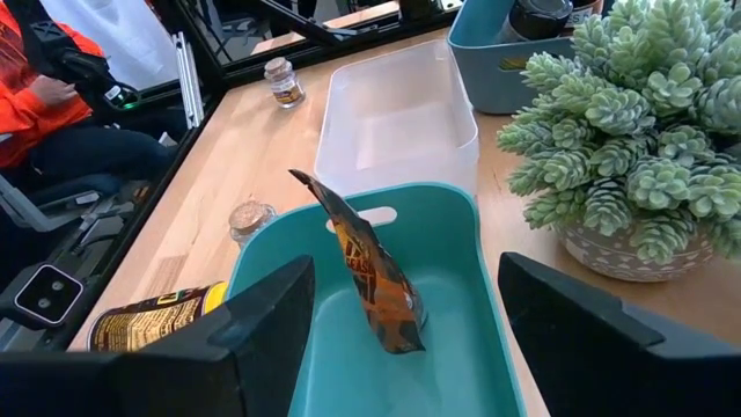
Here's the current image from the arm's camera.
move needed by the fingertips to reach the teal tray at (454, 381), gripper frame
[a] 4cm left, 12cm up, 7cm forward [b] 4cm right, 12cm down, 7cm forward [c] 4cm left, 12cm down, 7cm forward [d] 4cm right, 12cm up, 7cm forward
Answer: b
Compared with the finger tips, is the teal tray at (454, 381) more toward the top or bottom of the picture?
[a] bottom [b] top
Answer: a
